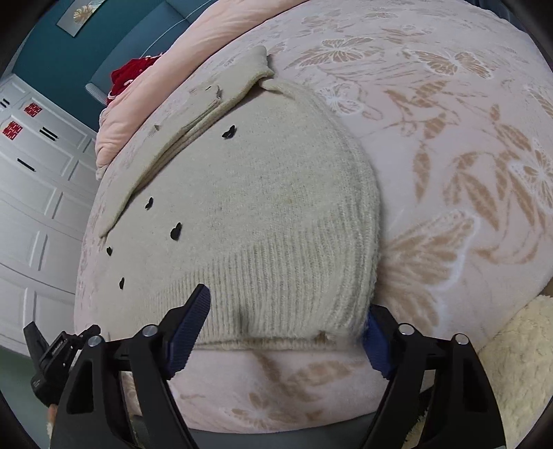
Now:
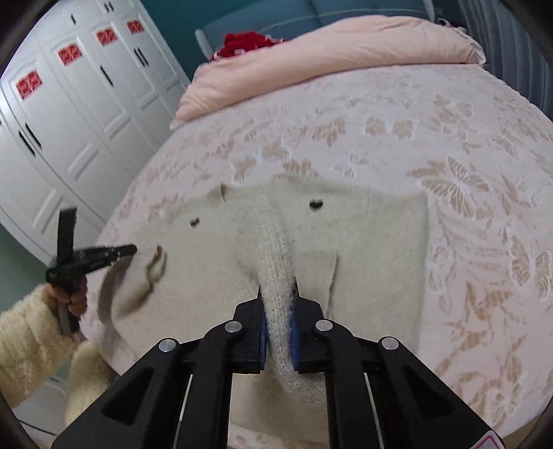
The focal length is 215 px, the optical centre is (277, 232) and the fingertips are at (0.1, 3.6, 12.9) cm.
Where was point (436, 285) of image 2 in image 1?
[350, 108]
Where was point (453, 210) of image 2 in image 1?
[338, 62]
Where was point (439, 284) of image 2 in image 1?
[354, 105]
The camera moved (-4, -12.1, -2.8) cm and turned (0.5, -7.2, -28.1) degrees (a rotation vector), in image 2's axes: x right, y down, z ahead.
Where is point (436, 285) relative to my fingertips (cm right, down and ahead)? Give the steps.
Match in image 1: (350, 108)
Lens distortion: too large to triangulate
Depth ≈ 18.1 cm
Right of the camera ≈ 17.1 cm
Down from the camera ≈ 5.8 cm
Offset = (right, down, depth) - fingertips = (17.1, 5.8, 18.1) - (0.1, 3.6, 12.9) = (17.0, 2.2, 5.2) cm
Would the fingertips close on that exact spot? no
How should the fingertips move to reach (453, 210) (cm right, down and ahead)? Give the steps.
Match in image 1: (338, 62)
Lens distortion: too large to triangulate
Depth ≈ 21.9 cm
Right of the camera ≈ 24.0 cm
Down from the camera ≈ -3.0 cm
Offset = (right, down, depth) - fingertips = (24.0, -3.0, 21.9) - (0.1, 3.6, 12.9) = (23.9, -6.6, 9.0) cm
Would the fingertips close on that exact spot? no
